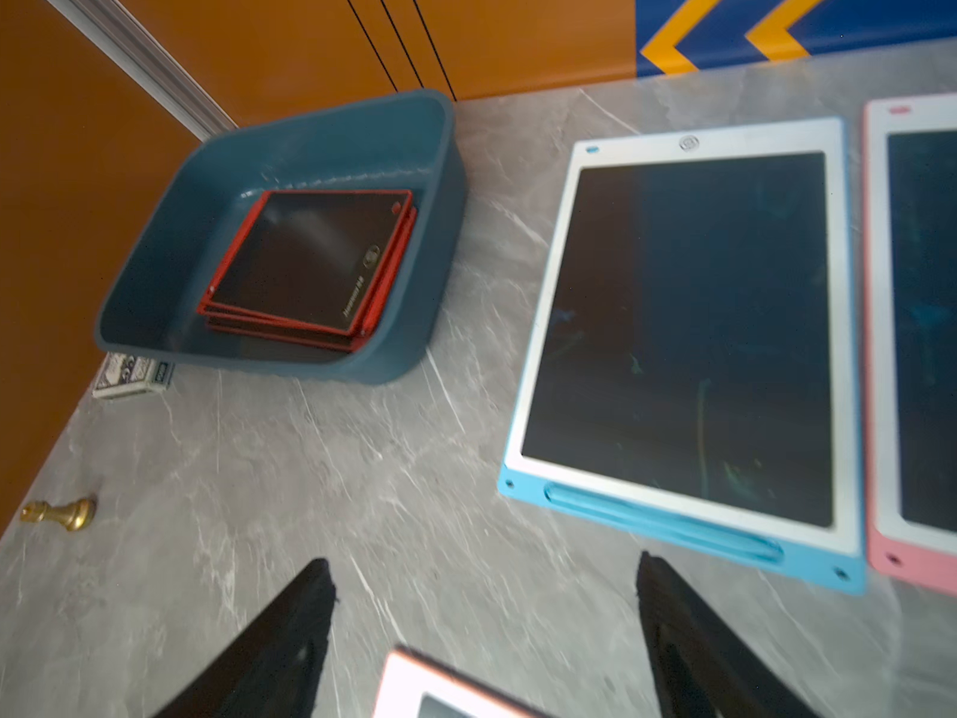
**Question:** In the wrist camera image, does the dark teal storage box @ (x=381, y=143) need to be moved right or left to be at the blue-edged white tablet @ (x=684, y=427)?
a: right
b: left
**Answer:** a

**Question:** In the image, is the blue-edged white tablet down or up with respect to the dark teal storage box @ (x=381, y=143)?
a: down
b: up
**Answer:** a

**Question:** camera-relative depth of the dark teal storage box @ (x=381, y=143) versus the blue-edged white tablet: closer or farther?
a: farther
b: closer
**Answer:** a

